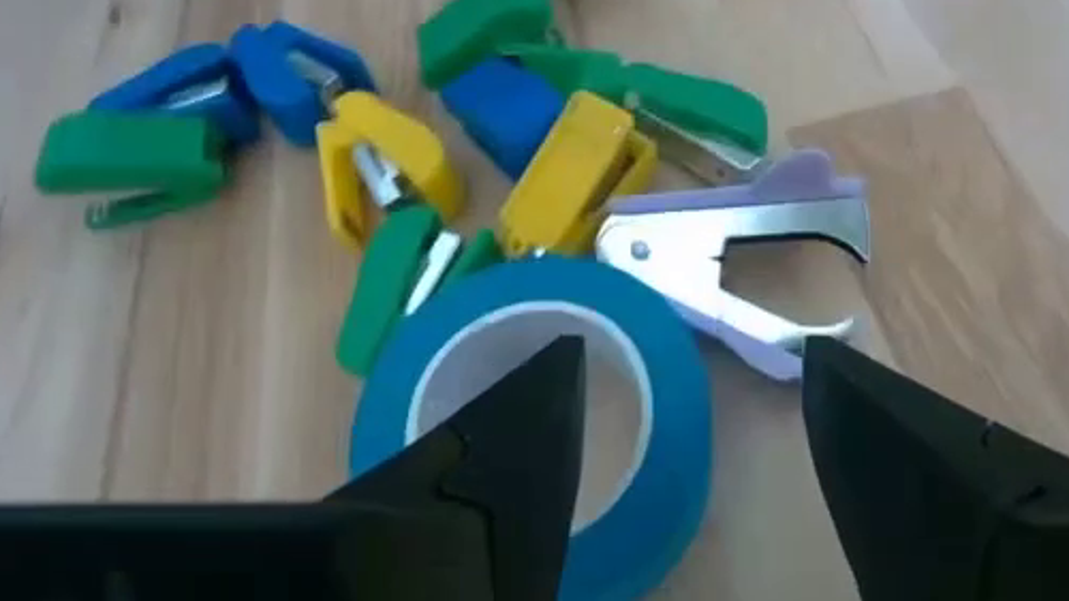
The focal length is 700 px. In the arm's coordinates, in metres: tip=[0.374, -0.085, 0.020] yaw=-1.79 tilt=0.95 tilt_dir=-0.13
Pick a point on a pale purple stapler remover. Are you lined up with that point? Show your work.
Pale purple stapler remover: pixel (665, 234)
Spot straight below the gripper: (701, 381)
Offset right in the picture ~ -0.006 m
Offset up in the picture ~ 0.037 m
Picture right, in the arm's axes = (cos(yaw), sin(yaw)) = (cos(-1.79), sin(-1.79)) = (-0.217, -0.976)
Picture up, in the arm's axes = (-sin(yaw), cos(yaw)) = (0.976, -0.217)
Move = offset right * picture right + offset up * picture up = -0.006 * (-0.217, -0.976) + 0.037 * (0.976, -0.217) = (0.037, -0.002) m
New position = tip + move = (0.374, -0.085) + (0.037, -0.002) = (0.411, -0.087) m
Length of the move = sqrt(0.037**2 + (-0.002)**2) = 0.037 m
Lined up (within 0.02 m)? 0.037 >= 0.02, so no
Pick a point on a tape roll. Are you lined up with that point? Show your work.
Tape roll: pixel (524, 302)
Spot straight below the gripper: (701, 381)
Offset right in the picture ~ -0.031 m
Offset up in the picture ~ 0.017 m
Picture right, in the arm's axes = (cos(yaw), sin(yaw)) = (cos(-1.79), sin(-1.79)) = (-0.217, -0.976)
Picture up, in the arm's axes = (-sin(yaw), cos(yaw)) = (0.976, -0.217)
Move = offset right * picture right + offset up * picture up = -0.031 * (-0.217, -0.976) + 0.017 * (0.976, -0.217) = (0.023, 0.027) m
New position = tip + move = (0.374, -0.085) + (0.023, 0.027) = (0.397, -0.058) m
Length of the move = sqrt(0.023**2 + 0.027**2) = 0.035 m
Lined up (within 0.02 m)? 0.035 >= 0.02, so no
